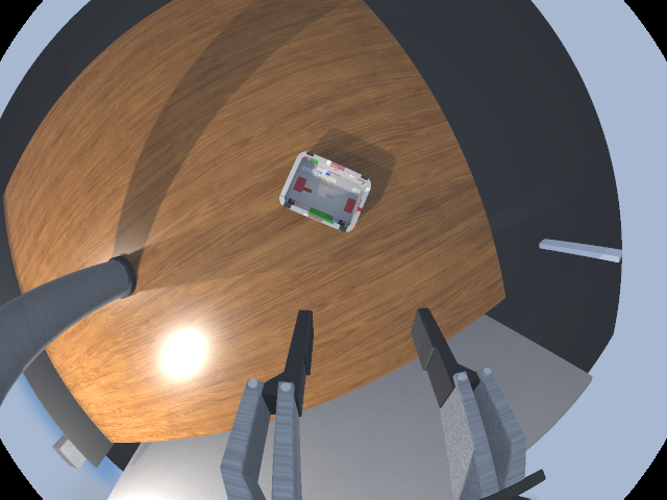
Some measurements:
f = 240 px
How far is the tray at (x=325, y=192) from me, looking through this camera? Report lengths in cm. A rough figure will do. Digits only. 40
Between point (x=441, y=58) and point (x=211, y=275), which is nearer the lens? point (x=211, y=275)
Please determine how far apart point (x=441, y=58) and the tray at (x=325, y=192) are. Report lengths in cm. A rough figure will do. Digits only. 179
From the camera, how far is point (x=275, y=172)? Report lengths in cm. A rough figure will do. Digits only. 38
How far away does point (x=460, y=311) sit from the point where this was shot? Report lengths in cm. A rough figure will do. Digits only. 46
Is point (x=352, y=151) nearer than 50 centimetres to the camera or not? Reply YES or NO. YES
dist point (x=119, y=399) to point (x=522, y=102)? Report lengths in cm. A rough figure will do. Digits only. 308
